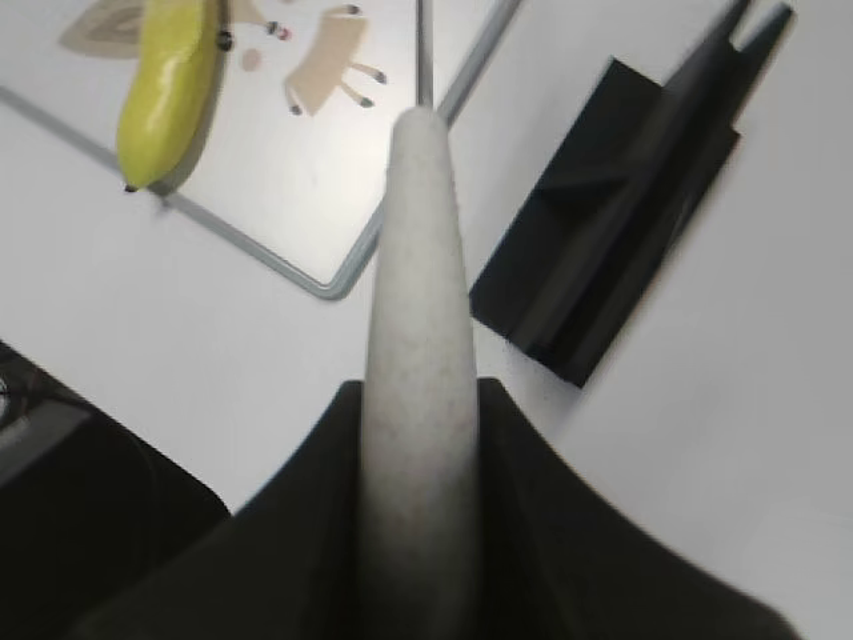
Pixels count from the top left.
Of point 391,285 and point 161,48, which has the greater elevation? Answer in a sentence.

Point 391,285 is higher.

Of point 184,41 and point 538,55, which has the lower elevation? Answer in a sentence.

Point 538,55 is lower.

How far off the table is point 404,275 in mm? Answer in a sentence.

It's 250 mm up.

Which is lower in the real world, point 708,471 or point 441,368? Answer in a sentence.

Point 708,471 is lower.

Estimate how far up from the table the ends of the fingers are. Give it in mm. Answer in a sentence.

The tips are 236 mm up.

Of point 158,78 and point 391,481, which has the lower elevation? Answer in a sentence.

Point 158,78 is lower.

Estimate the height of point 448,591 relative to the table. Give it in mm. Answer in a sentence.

Its height is 273 mm.

